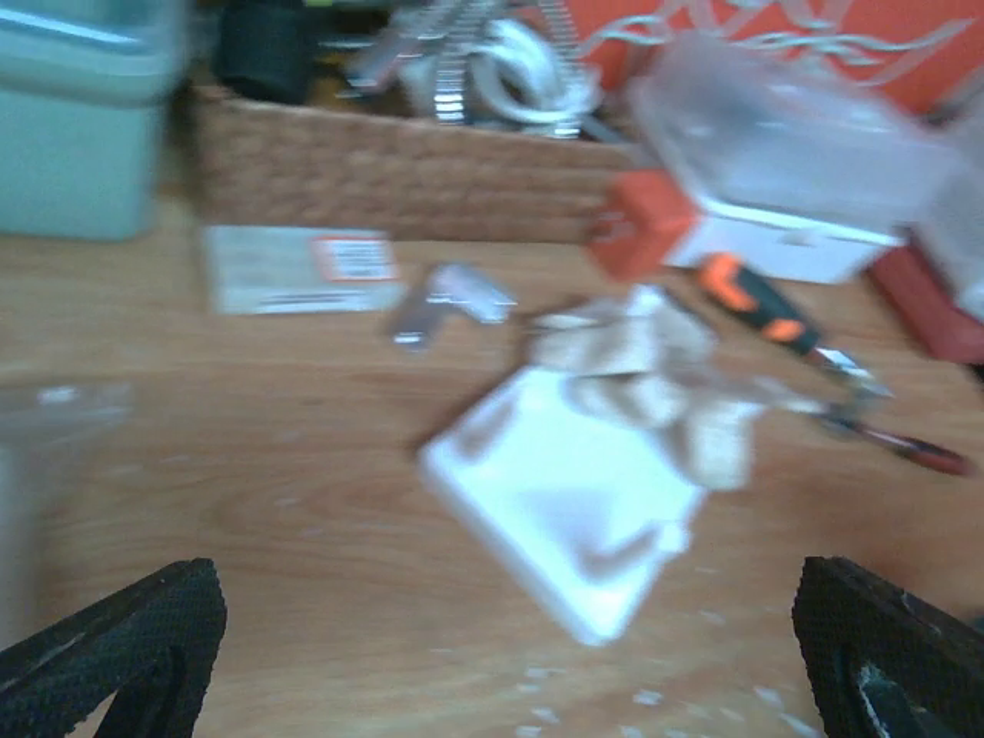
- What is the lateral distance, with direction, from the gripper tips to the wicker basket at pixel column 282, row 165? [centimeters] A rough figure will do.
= left: 11
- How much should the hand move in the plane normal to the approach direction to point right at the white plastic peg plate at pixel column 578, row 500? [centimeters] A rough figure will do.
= right: 4 and down: 12
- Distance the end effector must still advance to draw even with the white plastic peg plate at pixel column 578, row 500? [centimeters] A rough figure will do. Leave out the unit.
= 18
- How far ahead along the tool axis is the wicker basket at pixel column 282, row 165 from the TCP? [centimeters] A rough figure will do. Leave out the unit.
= 24
